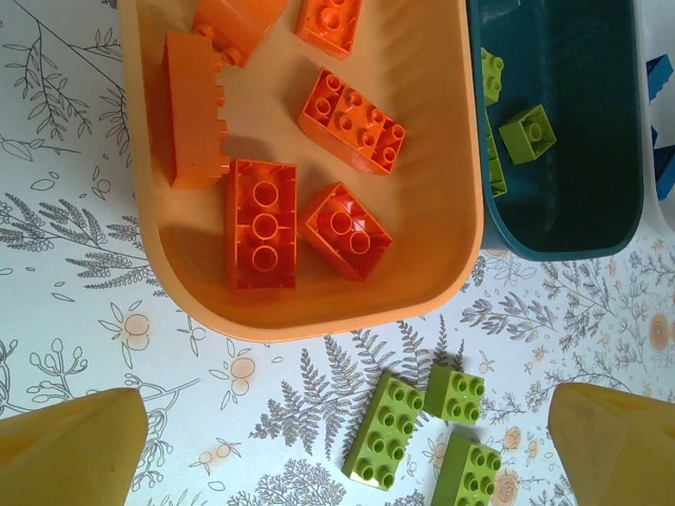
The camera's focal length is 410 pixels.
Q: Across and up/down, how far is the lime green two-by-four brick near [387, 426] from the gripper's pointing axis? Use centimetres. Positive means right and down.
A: (2.6, 12.8)
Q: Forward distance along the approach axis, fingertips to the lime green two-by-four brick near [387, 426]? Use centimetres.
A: 10.6
